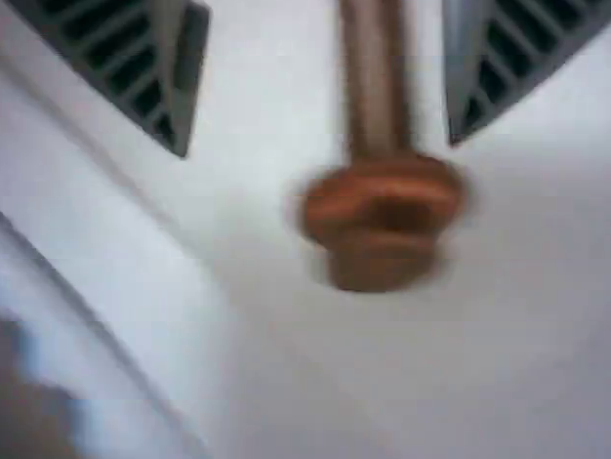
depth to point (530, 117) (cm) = 14.8
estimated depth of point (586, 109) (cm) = 15.2
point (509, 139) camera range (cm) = 14.9
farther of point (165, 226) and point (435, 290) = point (435, 290)
